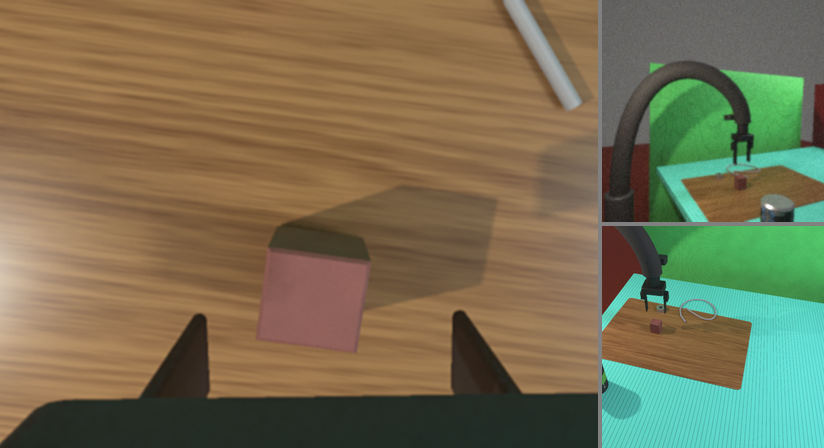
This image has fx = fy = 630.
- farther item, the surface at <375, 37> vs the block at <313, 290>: surface at <375, 37>
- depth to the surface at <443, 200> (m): 0.254
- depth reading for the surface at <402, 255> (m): 0.259
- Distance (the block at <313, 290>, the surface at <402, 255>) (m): 0.059
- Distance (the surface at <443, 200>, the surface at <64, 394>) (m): 0.179
